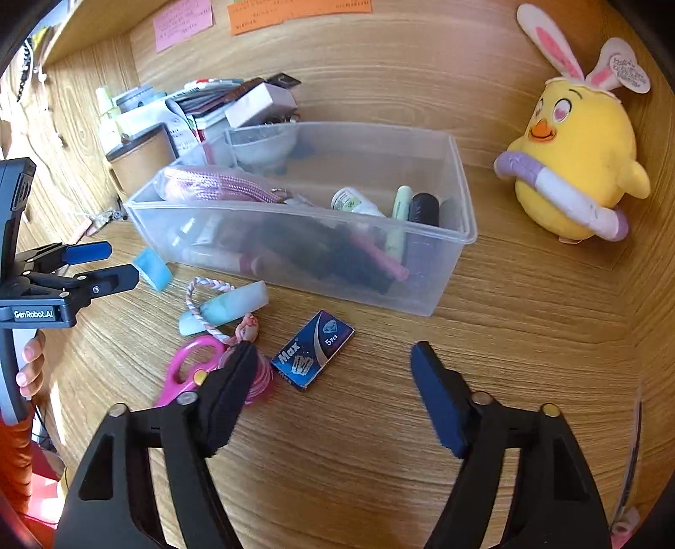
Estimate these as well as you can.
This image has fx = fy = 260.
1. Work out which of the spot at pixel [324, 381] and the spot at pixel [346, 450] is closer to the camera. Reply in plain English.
Of the spot at pixel [324, 381] and the spot at pixel [346, 450], the one in front from the camera's view is the spot at pixel [346, 450].
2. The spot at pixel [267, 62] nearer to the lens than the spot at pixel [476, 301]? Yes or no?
no
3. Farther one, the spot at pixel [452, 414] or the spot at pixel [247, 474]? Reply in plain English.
When the spot at pixel [452, 414] and the spot at pixel [247, 474] are compared by camera distance, the farther is the spot at pixel [247, 474].
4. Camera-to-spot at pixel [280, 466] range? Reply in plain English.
The range from the camera to the spot at pixel [280, 466] is 0.111m.
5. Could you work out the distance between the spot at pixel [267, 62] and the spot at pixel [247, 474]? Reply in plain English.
The 3D distance between the spot at pixel [267, 62] and the spot at pixel [247, 474] comes to 0.452m.
